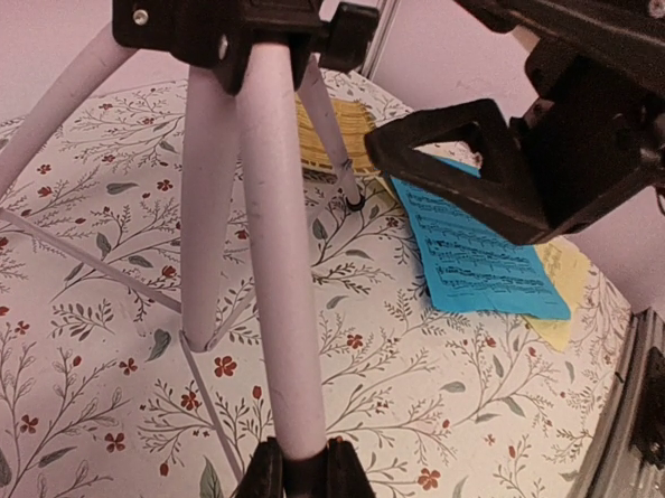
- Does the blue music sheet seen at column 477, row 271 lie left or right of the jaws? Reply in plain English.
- The blue music sheet seen at column 477, row 271 is positioned to the gripper's right.
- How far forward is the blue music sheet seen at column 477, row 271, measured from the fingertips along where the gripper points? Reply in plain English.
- The along-axis distance from the fingertips to the blue music sheet seen at column 477, row 271 works out to 28.0 cm.
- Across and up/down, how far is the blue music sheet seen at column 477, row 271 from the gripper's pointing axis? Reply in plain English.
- To center the blue music sheet seen at column 477, row 271 on the tool axis, the gripper moves 18.6 cm to the right and 8.5 cm down.
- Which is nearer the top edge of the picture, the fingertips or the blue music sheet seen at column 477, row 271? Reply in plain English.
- The blue music sheet seen at column 477, row 271 is closer to the top edge than the fingertips.
